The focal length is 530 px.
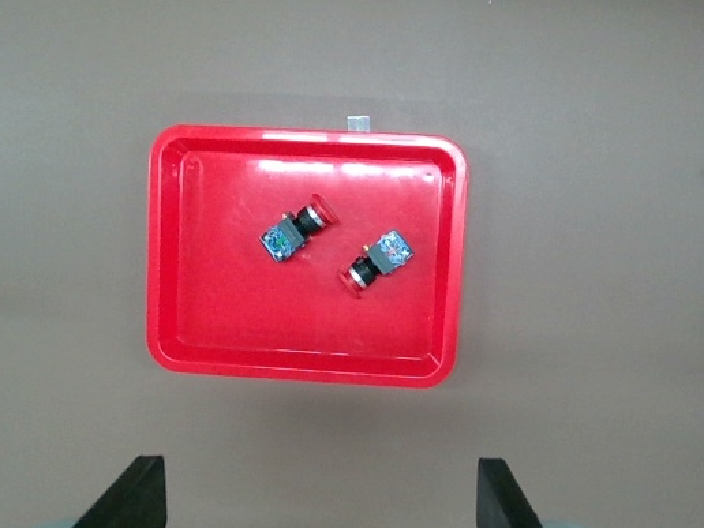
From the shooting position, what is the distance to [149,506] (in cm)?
13.9

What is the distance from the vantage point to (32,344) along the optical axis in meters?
0.61

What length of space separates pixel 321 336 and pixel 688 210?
416 mm

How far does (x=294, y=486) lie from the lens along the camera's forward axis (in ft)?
1.99

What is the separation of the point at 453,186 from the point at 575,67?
0.18 m

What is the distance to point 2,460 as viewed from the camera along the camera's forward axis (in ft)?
2.05

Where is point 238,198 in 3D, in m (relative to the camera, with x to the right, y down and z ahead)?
(-0.125, -0.072, 0.584)

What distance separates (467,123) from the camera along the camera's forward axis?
0.56 meters

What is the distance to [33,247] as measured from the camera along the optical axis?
23.76 inches

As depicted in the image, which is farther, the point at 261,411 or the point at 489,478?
the point at 261,411

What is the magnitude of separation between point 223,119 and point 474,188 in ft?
0.93

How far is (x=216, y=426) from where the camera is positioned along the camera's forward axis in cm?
60.6

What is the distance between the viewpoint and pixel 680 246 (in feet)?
1.83

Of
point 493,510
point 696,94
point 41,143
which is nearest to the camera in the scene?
point 493,510

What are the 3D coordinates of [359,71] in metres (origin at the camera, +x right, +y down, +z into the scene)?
(0.008, -0.205, 0.566)

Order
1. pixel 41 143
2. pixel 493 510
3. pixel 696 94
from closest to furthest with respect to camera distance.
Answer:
pixel 493 510
pixel 696 94
pixel 41 143

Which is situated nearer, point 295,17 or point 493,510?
point 493,510

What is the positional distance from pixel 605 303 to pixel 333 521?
39.2 cm

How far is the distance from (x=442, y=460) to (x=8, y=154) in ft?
1.97

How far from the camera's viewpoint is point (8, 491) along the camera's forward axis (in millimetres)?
627

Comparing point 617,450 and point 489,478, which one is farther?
point 617,450

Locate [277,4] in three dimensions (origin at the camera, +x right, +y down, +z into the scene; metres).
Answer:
(-0.080, -0.277, 0.566)

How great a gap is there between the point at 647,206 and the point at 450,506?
39.5 centimetres
